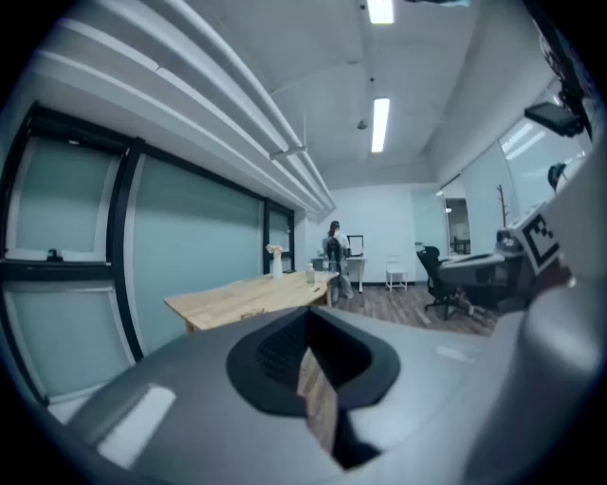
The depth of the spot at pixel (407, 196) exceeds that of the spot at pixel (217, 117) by 2.9 metres.
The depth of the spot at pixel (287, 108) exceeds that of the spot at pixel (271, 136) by 0.8 metres.
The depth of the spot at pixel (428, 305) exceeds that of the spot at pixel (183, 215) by 0.8 metres.
